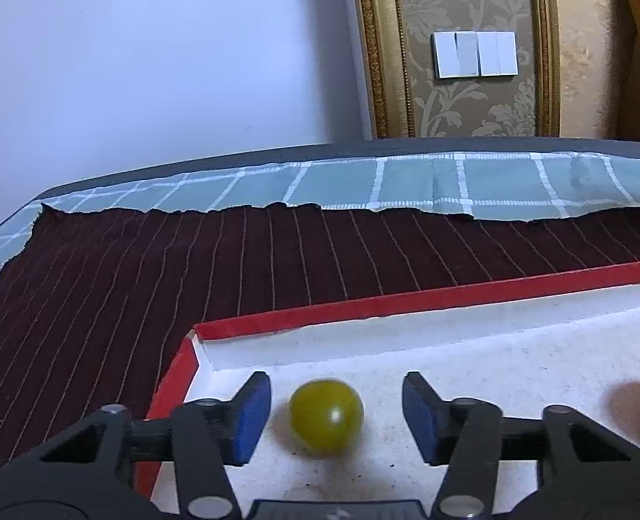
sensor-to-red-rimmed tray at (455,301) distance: 0.218 m.
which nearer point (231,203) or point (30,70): Point (231,203).
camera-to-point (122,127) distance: 0.804 m.
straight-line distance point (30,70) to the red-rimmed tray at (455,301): 0.965 m.
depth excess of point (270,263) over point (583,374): 0.140 m.
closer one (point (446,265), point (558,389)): Point (558,389).
